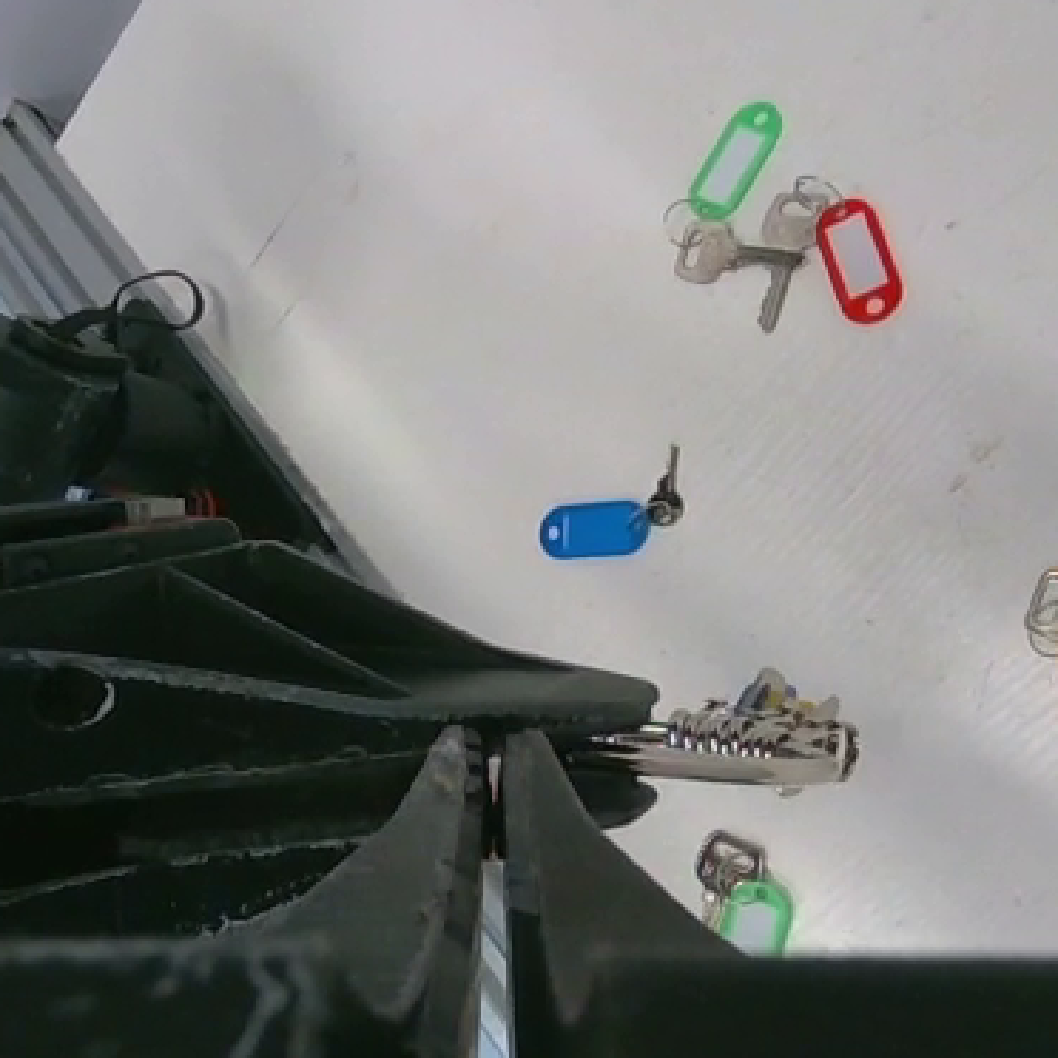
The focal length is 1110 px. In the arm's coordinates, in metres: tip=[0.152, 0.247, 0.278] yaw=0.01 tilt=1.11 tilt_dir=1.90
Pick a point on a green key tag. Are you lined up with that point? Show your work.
Green key tag: at (752, 129)
Going straight down, the gripper lands at: (923, 765)
Error right in the image ≈ -0.052 m
Error up in the image ≈ 0.245 m
Image right, in the arm's axes = (cos(yaw), sin(yaw)) = (cos(0.01), sin(0.01)) = (1.000, 0.010)
Image up, in the arm's axes = (-sin(yaw), cos(yaw)) = (-0.010, 1.000)
Move = error right * image right + error up * image up = -0.052 * (1.000, 0.010) + 0.245 * (-0.010, 1.000) = (-0.054, 0.244) m
New position = tip + move = (0.152, 0.247) + (-0.054, 0.244) = (0.098, 0.491) m
Length of the move = sqrt((-0.054)^2 + 0.244^2) = 0.250 m
Lined up (within 0.02 m)? 0.250 >= 0.02, so no
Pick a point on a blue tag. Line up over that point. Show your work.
Blue tag: at (590, 527)
Going straight down, the gripper lands at: (923, 765)
Error right in the image ≈ -0.123 m
Error up in the image ≈ 0.094 m
Image right, in the arm's axes = (cos(yaw), sin(yaw)) = (cos(0.01), sin(0.01)) = (1.000, 0.010)
Image up, in the arm's axes = (-sin(yaw), cos(yaw)) = (-0.010, 1.000)
Move = error right * image right + error up * image up = -0.123 * (1.000, 0.010) + 0.094 * (-0.010, 1.000) = (-0.124, 0.093) m
New position = tip + move = (0.152, 0.247) + (-0.124, 0.093) = (0.028, 0.340) m
Length of the move = sqrt((-0.124)^2 + 0.093^2) = 0.155 m
Already lined up (within 0.02 m)? 0.155 >= 0.02, so no
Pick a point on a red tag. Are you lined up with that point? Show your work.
Red tag: at (866, 282)
Going straight down, the gripper lands at: (923, 765)
Error right in the image ≈ -0.011 m
Error up in the image ≈ 0.171 m
Image right, in the arm's axes = (cos(yaw), sin(yaw)) = (cos(0.01), sin(0.01)) = (1.000, 0.010)
Image up, in the arm's axes = (-sin(yaw), cos(yaw)) = (-0.010, 1.000)
Move = error right * image right + error up * image up = -0.011 * (1.000, 0.010) + 0.171 * (-0.010, 1.000) = (-0.013, 0.171) m
New position = tip + move = (0.152, 0.247) + (-0.013, 0.171) = (0.139, 0.418) m
Length of the move = sqrt((-0.013)^2 + 0.171^2) = 0.171 m
Lined up (within 0.02 m)? 0.171 >= 0.02, so no
